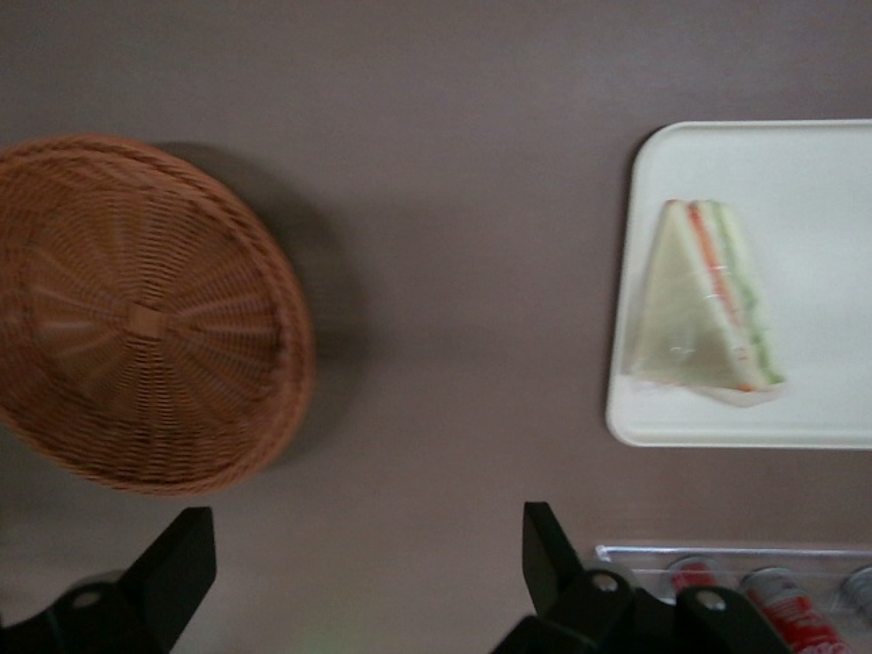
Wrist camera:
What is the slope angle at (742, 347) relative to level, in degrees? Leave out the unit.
34
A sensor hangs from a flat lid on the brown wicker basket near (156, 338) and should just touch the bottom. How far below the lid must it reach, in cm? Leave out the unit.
4.4
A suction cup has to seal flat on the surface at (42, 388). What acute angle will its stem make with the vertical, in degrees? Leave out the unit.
53
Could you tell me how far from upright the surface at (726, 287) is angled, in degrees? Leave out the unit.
79
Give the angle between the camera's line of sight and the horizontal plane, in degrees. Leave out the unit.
70
